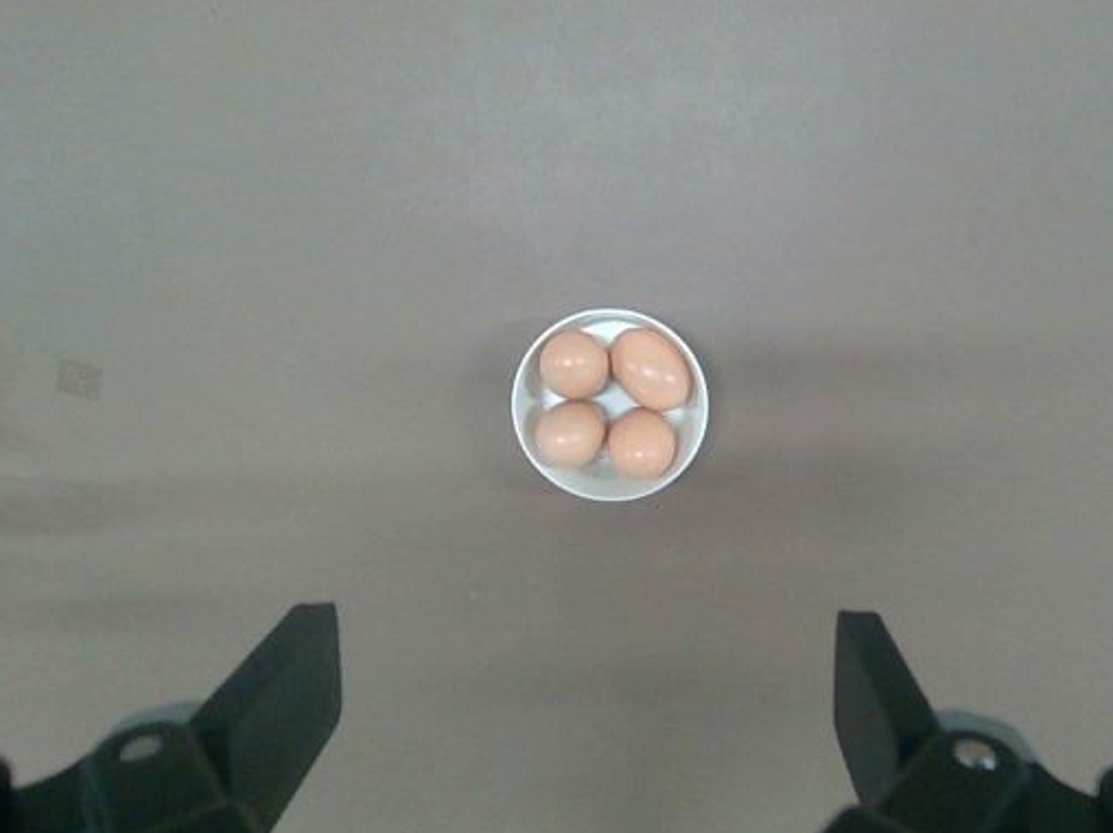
Would it be wrong to call the white bowl at pixel (593,482) the smaller one compared with the orange-brown egg at pixel (569,433)?
yes
Is it false that the orange-brown egg at pixel (569,433) is bigger than the white bowl at pixel (593,482) in real life?
yes
